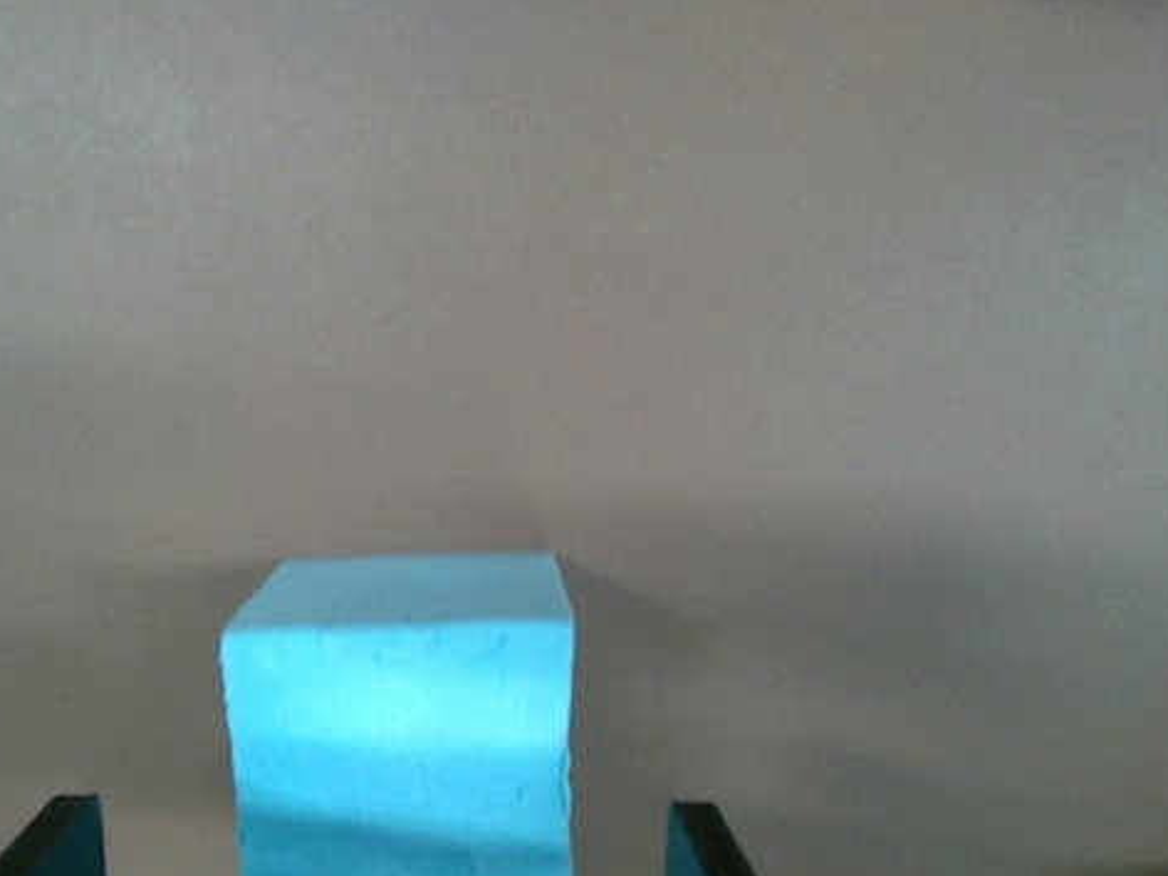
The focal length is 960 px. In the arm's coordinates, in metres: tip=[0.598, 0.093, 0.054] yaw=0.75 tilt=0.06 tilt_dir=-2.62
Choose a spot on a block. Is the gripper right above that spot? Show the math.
Block: at (402, 743)
Going straight down, the gripper lands at: (395, 814)
Gap right in the picture ≈ 0.002 m
Gap up in the picture ≈ 0.013 m
Picture right, in the arm's axes = (cos(yaw), sin(yaw)) = (cos(0.75), sin(0.75)) = (0.732, 0.682)
Picture up, in the arm's axes = (-sin(yaw), cos(yaw)) = (-0.682, 0.732)
Move = gap right × picture right + gap up × picture up = 0.002 × (0.732, 0.682) + 0.013 × (-0.682, 0.732) = (-0.007, 0.011) m
Goal = tip + move = (0.598, 0.093) + (-0.007, 0.011) = (0.591, 0.104) m
Length of the move = √((-0.007)² + 0.011²) = 0.013 m
Lined up (within 0.02 m)? 0.013 < 0.02, so yes
